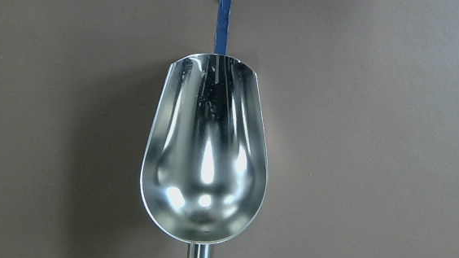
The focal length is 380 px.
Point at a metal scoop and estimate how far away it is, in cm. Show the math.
Pixel: (205, 170)
Edge pixels: (142, 173), (266, 173)
Size in the image = 266 - 142 = 124 px
Real size ≈ 9.8 cm
Distance = focal length × real size / size in the image = 380 × 9.8 / 124 = 30.0 cm
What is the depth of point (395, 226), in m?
0.337
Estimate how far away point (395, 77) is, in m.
0.325
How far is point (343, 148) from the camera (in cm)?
33.0
